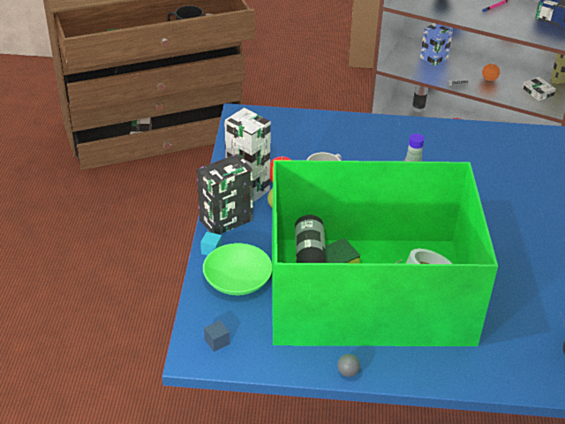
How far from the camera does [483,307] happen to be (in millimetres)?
1716

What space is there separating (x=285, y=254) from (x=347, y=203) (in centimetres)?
17.3

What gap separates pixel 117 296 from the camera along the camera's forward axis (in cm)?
279.9

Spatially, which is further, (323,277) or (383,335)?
(383,335)

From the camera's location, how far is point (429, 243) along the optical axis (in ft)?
6.567

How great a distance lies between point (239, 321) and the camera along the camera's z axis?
1.824 m

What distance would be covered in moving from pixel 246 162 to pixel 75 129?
1362 mm

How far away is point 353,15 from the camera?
3.634 m

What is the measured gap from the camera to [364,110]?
3564mm

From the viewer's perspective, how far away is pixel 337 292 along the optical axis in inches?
66.28

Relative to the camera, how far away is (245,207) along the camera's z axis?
2.007 metres

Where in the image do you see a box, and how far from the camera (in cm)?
[225,194], 194.7 cm

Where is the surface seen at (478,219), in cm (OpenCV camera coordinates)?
(37.9, 1.4, 177.0)

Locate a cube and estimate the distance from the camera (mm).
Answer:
(216, 336), 1746 mm

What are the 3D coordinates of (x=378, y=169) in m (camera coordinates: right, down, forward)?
(0.195, -0.087, 1.872)

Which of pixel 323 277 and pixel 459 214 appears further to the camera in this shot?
pixel 459 214

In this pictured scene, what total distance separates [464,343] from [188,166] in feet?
5.582

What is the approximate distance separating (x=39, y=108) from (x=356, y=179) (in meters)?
1.993

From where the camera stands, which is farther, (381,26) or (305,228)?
(381,26)
